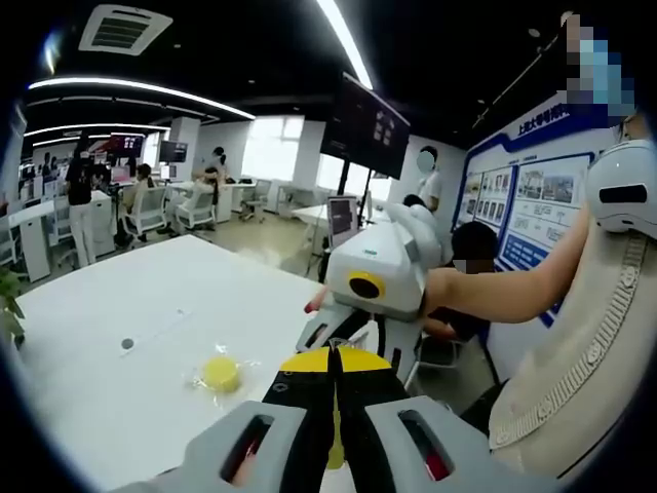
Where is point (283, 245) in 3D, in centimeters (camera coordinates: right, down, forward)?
(-79.6, -1.2, 348.3)

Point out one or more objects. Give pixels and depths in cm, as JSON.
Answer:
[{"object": "white table", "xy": [154, 308], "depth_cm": 48.2}]

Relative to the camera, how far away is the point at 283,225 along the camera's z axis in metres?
4.684

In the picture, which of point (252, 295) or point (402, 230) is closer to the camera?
point (402, 230)

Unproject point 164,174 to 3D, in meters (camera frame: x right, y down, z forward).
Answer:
(-2.773, -1.198, 2.647)

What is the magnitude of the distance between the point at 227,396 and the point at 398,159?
1.233 metres

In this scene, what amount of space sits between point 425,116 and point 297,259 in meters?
3.420

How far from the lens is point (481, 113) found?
2.354 metres

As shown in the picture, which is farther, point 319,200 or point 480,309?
point 319,200

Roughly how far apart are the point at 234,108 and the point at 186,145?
2.040 metres

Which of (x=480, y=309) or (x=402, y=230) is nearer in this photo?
(x=402, y=230)

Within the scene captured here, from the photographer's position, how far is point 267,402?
5.8cm

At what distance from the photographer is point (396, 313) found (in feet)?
0.524

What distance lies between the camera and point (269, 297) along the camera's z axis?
72.4cm

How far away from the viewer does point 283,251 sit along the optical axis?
10.822 feet

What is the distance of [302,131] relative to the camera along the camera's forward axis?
190.78 inches

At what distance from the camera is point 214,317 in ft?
1.798

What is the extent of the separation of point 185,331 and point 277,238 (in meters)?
3.374
